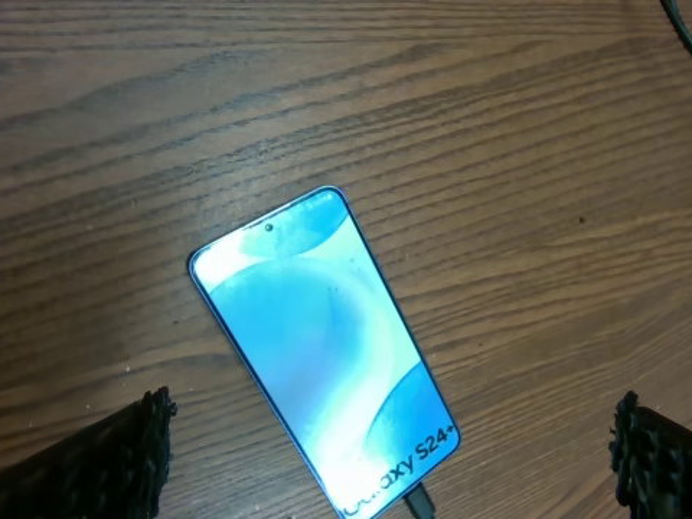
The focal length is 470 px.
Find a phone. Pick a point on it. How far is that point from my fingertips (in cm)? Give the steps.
Where the fingertips would meet: pixel (391, 426), depth ≈ 9.5 cm
Phone: pixel (287, 274), depth ≈ 21.0 cm
Ahead = object depth − fingertip depth = 21.0 − 9.5 = 11.5 cm
Right of the fingertips ≈ -4.8 cm
Down from the fingertips ≈ -2.7 cm
Total distance = √(ahead² + right² + down²) = √(11.5² + (-4.8)² + (-2.7)²) = 12.8 cm
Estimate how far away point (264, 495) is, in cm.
21.9
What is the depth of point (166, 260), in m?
0.196
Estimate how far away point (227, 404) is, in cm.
21.0
